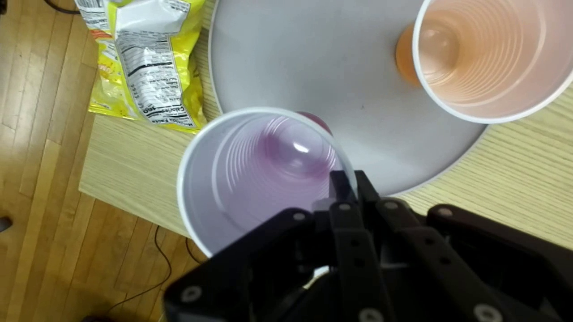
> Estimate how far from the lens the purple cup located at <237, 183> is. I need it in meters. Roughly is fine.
0.21
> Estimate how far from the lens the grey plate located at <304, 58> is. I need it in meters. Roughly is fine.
0.31
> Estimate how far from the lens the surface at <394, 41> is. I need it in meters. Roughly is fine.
0.29
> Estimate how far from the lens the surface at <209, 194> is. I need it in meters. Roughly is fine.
0.19
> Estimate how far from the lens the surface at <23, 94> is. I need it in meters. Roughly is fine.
1.20
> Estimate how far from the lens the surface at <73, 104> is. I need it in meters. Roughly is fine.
1.18
